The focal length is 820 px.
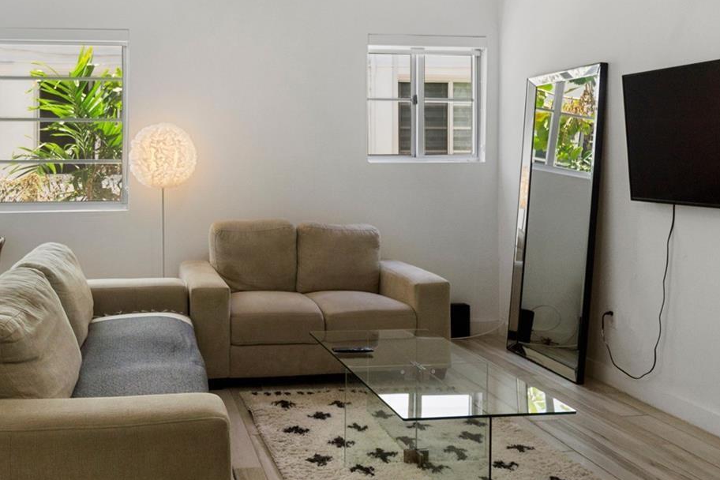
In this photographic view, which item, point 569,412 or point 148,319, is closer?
point 569,412

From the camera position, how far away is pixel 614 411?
4.39 m

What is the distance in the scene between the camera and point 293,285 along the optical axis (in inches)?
217

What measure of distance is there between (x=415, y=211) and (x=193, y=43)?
2.04 meters

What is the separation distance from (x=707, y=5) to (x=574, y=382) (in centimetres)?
221

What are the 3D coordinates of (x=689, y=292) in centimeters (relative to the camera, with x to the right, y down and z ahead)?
(164, 26, 420)

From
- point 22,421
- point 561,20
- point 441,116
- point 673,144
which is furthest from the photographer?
point 441,116

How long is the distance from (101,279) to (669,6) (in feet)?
11.8

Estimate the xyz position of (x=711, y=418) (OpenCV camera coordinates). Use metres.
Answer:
(1.67, 0.85, 4.06)

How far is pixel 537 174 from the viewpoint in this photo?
5566 millimetres

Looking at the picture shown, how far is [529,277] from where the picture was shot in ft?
18.3

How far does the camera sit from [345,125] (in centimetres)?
603

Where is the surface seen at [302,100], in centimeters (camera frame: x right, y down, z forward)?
(-42, -101, 594)

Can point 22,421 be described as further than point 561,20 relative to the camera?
No

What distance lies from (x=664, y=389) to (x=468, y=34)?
3044mm

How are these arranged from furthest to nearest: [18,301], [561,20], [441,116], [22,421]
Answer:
[441,116] > [561,20] > [18,301] > [22,421]

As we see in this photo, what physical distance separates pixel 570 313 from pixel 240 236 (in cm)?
214

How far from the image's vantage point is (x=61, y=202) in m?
5.80

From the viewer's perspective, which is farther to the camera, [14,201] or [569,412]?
[14,201]

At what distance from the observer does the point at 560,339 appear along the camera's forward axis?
518 cm

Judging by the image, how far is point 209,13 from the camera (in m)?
5.72

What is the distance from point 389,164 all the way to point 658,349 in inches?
96.3

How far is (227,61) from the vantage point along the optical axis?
5.77 metres
